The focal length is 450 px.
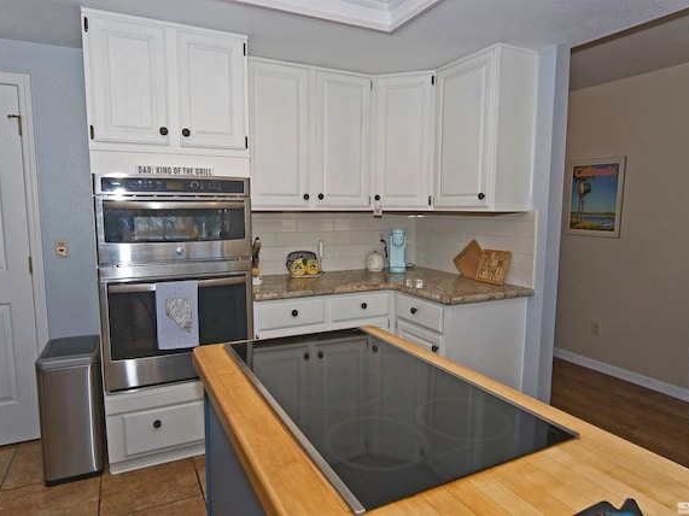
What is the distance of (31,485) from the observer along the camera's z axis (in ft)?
7.57

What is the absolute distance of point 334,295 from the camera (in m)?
2.83

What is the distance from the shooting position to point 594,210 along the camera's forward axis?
4.00m

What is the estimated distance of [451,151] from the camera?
2893 millimetres

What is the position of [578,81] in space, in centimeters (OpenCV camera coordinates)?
(199, -150, 383)

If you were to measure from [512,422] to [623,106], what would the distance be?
3.70m

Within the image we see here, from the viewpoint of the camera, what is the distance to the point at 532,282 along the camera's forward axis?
2.79 meters

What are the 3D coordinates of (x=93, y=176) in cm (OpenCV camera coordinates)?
(-122, -39, 216)

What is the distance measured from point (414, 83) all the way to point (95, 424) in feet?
9.24

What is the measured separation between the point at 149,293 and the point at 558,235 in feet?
7.77

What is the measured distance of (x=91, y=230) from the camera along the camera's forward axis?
2788 mm

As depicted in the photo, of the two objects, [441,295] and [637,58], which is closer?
[441,295]

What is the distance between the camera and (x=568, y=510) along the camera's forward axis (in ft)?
2.35

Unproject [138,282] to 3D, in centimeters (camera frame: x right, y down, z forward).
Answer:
(-105, 13, 227)

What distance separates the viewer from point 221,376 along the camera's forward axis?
1.29m

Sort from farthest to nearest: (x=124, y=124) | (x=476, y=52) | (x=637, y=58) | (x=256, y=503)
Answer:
(x=637, y=58), (x=476, y=52), (x=124, y=124), (x=256, y=503)

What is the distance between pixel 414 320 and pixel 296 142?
136 cm

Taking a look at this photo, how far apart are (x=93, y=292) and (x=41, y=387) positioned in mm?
701

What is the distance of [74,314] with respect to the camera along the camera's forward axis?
279 centimetres

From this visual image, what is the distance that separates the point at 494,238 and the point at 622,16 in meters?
1.40

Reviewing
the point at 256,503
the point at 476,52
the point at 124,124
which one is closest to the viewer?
the point at 256,503

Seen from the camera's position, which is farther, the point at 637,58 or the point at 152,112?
the point at 637,58

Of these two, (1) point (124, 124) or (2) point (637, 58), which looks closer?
(1) point (124, 124)
